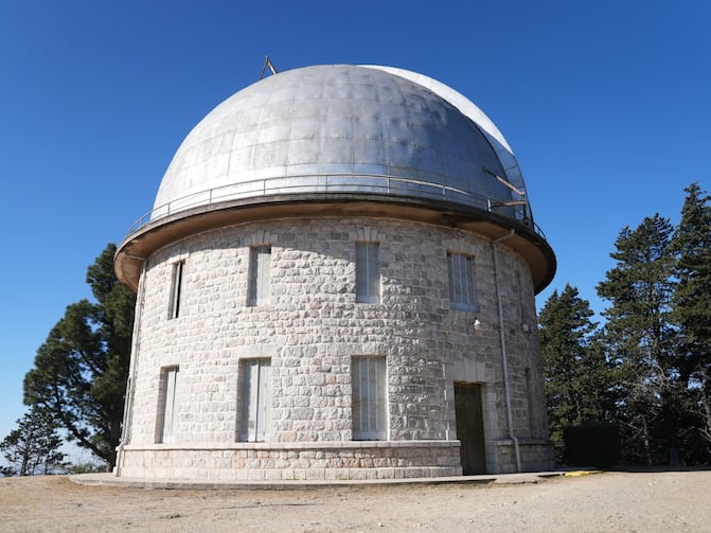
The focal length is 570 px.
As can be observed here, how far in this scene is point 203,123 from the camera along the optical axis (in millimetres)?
18789

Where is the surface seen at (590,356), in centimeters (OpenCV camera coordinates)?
(1454, 556, 3470)

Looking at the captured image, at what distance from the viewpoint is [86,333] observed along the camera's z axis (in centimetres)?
2881

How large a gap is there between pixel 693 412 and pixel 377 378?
75.4ft

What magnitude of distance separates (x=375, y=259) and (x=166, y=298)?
6.17 metres

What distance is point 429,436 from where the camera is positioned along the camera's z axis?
44.0 ft

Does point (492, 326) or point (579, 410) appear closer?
point (492, 326)

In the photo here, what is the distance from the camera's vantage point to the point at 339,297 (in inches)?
549

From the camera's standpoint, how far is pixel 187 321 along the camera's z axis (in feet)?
49.9

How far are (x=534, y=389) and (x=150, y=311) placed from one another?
37.7ft

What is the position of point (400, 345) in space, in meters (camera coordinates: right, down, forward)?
(1.08, 1.93, 13.77)

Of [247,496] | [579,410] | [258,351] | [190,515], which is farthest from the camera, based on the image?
[579,410]

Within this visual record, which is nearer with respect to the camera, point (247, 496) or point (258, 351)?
point (247, 496)

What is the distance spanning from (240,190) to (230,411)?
5877 mm

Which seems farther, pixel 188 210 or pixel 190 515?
pixel 188 210

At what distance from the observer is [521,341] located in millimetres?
16426

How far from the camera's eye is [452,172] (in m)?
16.2

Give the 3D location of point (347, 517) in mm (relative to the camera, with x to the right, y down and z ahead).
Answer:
(-115, 3451, 7815)

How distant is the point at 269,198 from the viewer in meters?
14.2

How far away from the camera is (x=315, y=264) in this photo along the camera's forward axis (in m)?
14.2

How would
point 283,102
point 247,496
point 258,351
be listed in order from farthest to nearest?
point 283,102, point 258,351, point 247,496

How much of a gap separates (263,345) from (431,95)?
9.96 metres

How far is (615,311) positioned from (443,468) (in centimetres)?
2325
